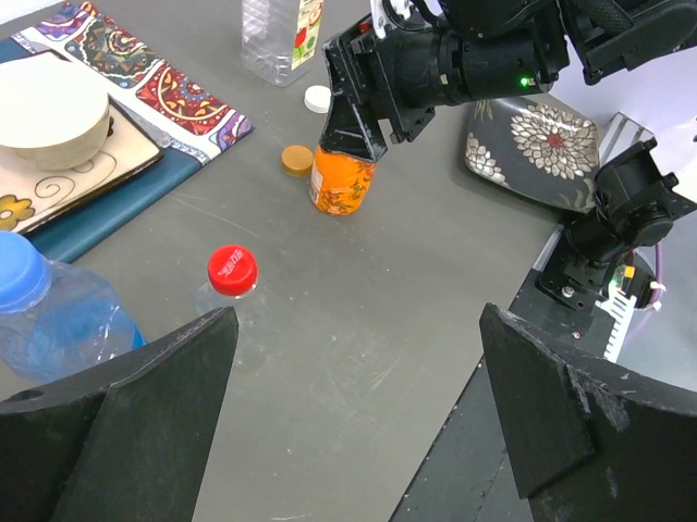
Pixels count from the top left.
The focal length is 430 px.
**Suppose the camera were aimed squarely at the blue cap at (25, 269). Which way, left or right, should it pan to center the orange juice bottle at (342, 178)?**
Right

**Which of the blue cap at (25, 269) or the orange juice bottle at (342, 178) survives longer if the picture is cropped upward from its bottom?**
The orange juice bottle

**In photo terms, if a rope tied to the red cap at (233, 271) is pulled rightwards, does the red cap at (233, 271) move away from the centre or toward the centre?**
Toward the centre

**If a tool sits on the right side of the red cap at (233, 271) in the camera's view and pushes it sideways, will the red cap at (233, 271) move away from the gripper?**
Yes

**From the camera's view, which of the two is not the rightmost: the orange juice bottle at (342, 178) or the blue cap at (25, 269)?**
The blue cap

